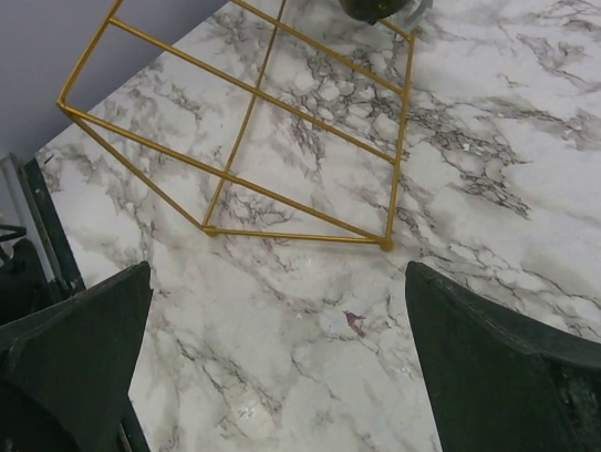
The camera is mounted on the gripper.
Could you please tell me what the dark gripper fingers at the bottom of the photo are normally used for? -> Grasping and holding objects.
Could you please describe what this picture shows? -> A gold-coloured wire frame sits on a white and grey marble-patterned surface, with a dark green object partly visible at the top and two dark gripper fingers at the lower edges.
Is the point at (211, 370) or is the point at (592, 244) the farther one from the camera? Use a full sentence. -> Comparing how far the point at (211, 370) and the point at (592, 244) are from the camera, the farther is the point at (211, 370).
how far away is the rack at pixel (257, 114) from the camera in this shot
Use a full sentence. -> From the look of it, the rack at pixel (257, 114) is 52.8 cm from the camera.
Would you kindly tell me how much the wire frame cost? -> I'm sorry, but its price can't be told from the photo.
